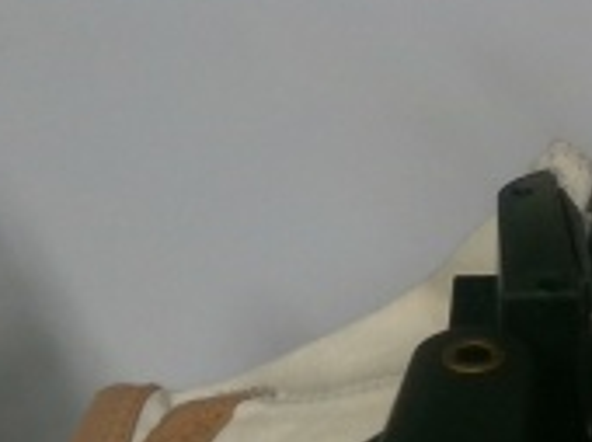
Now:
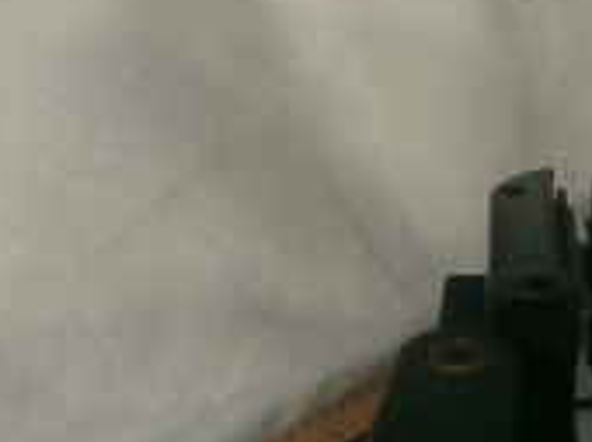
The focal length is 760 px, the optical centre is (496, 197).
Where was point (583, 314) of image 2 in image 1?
on the gripper
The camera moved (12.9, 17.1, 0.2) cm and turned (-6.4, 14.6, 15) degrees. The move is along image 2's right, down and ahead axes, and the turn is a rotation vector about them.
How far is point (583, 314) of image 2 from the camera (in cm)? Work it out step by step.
Same point in image 1: it moves with the camera, so can't triangulate
Depth ≈ 8.4 cm
